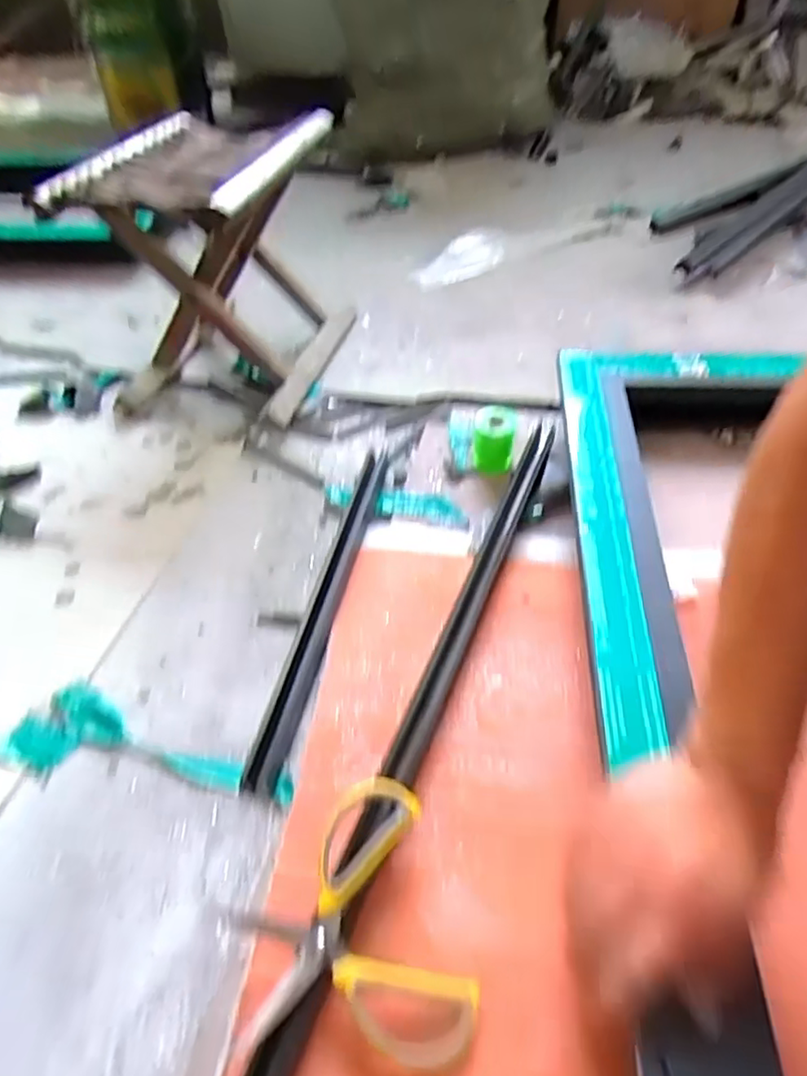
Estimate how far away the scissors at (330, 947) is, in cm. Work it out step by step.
Opposite edges: (387, 778), (387, 1058)
Real size across the view ≈ 17.3 cm
Size in pixels = 1058 − 778 = 280 px
Focal length ≈ 620 px
Distance from the camera = focal length × real size / size in pixels = 620 × 17.3 / 280 = 38.3 cm
